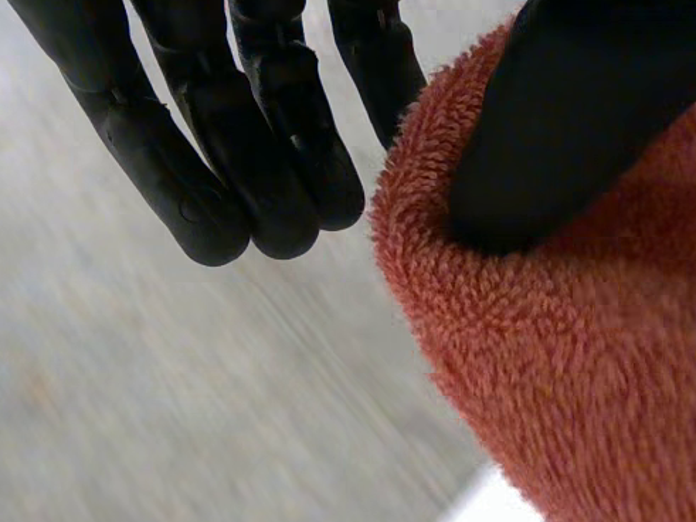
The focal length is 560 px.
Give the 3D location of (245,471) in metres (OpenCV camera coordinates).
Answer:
(-0.107, 0.221, 0.580)

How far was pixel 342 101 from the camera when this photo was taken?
713 millimetres

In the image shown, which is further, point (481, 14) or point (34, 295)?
point (481, 14)

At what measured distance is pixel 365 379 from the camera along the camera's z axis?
2.138ft

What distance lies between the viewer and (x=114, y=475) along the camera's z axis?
0.529m

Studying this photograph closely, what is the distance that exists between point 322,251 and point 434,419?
0.243 meters

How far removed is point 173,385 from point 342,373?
0.616 feet

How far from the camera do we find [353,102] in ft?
2.344

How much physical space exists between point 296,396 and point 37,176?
1.166 feet

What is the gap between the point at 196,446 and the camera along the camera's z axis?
0.567 m

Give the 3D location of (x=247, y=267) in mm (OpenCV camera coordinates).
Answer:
(-114, 7, 628)

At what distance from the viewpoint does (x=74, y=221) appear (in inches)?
22.34

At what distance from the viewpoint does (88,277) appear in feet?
1.845

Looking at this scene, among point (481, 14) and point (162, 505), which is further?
point (481, 14)

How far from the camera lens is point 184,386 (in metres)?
0.575

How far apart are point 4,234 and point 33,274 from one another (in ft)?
0.156
